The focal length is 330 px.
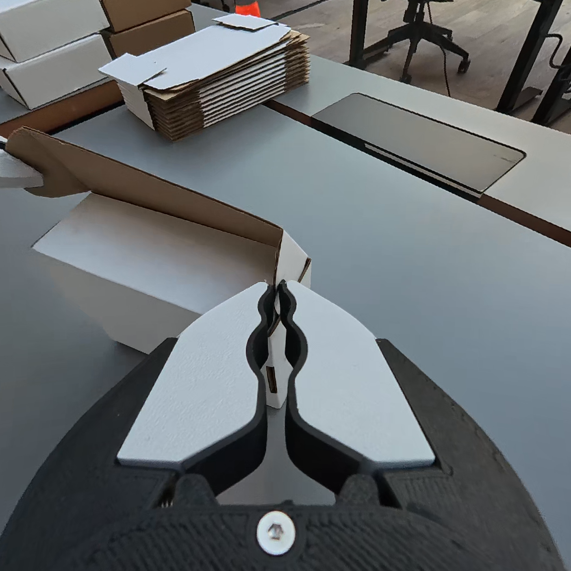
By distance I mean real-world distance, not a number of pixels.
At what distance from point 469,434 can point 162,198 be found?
0.17 m

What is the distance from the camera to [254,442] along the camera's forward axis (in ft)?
0.23

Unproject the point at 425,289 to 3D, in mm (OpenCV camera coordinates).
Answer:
(119, 5, 283)

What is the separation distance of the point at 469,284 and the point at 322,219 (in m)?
0.15

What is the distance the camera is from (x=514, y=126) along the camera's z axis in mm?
425

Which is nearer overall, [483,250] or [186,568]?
[186,568]

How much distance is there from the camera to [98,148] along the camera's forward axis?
1.545 feet

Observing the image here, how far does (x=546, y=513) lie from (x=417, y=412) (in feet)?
0.62

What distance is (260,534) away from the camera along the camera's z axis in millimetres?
48

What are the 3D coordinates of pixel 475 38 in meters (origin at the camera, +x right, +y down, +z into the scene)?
(1.316, -1.701, 2.431)

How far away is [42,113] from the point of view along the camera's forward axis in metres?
0.51

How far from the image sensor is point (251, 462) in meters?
0.07

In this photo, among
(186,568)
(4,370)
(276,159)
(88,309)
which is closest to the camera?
(186,568)

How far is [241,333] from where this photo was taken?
0.10 meters

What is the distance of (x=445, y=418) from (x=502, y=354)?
0.695ft

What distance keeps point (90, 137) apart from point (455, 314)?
0.54 m

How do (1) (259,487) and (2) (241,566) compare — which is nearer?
(2) (241,566)

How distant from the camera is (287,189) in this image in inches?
15.00

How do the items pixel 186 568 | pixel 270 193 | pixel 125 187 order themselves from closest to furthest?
pixel 186 568 < pixel 125 187 < pixel 270 193

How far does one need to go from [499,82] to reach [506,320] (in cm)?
237.2

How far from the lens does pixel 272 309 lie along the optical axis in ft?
0.40

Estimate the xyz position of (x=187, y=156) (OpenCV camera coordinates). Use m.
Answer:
(-0.131, -0.168, 0.440)
